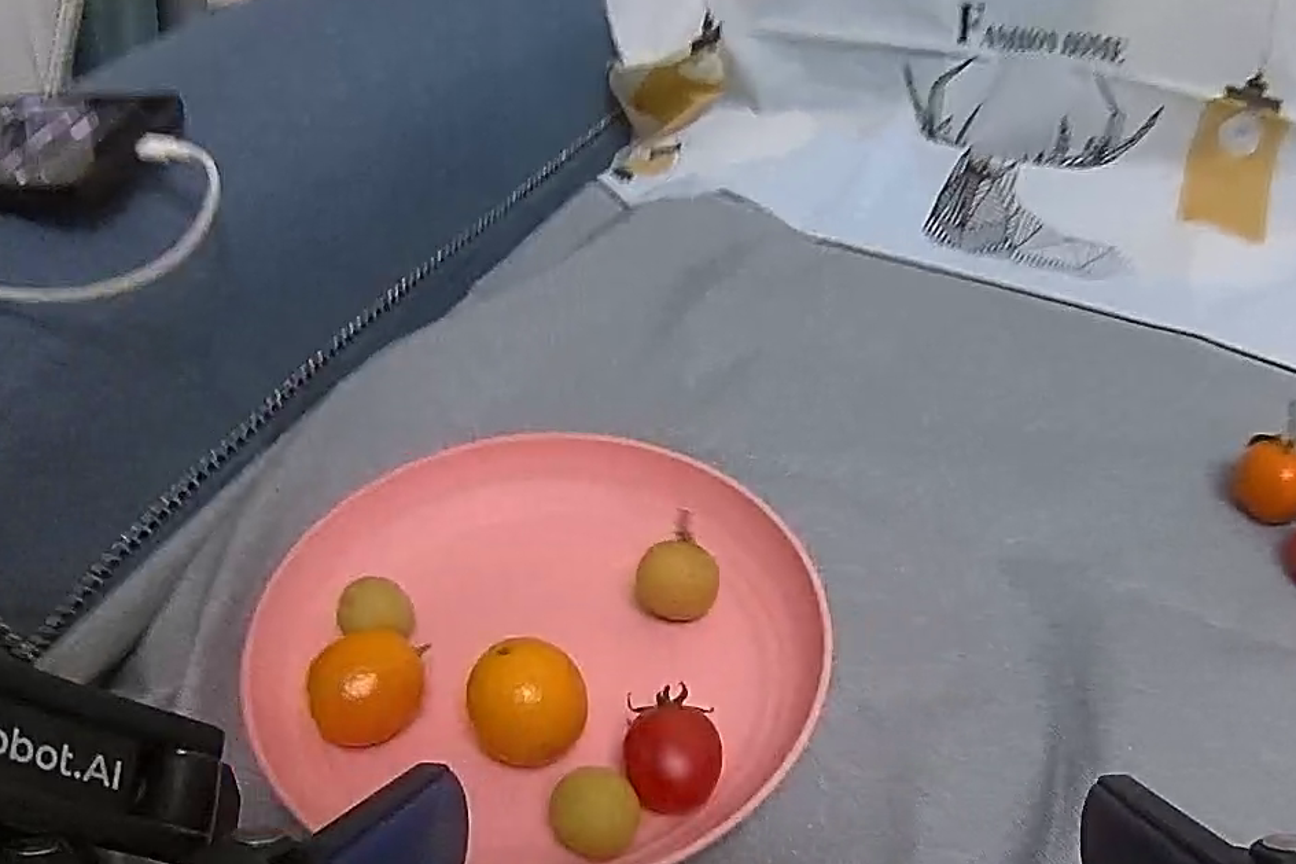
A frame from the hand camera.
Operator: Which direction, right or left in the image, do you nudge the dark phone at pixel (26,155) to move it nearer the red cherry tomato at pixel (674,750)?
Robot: right
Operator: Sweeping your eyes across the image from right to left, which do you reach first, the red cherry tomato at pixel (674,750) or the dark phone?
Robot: the red cherry tomato
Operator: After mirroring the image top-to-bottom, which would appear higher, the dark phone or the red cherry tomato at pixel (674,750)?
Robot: the red cherry tomato
